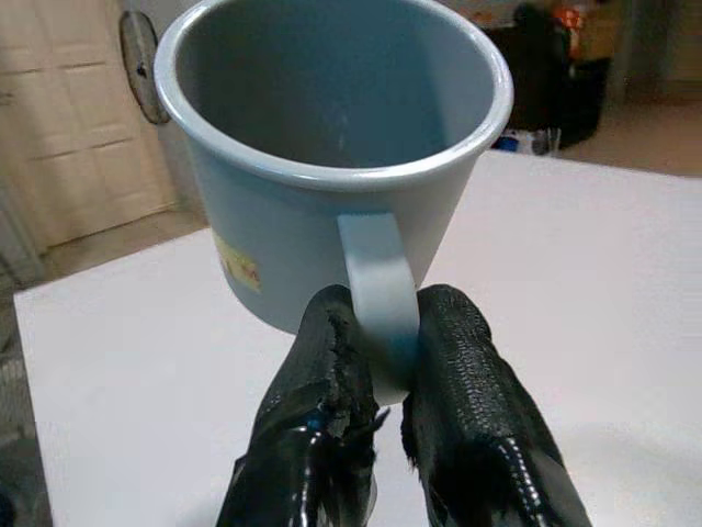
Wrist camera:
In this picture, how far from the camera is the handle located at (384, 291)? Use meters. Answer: around 0.081 m
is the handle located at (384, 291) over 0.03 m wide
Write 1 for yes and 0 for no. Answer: 0
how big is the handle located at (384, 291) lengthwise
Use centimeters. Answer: around 3.6 cm
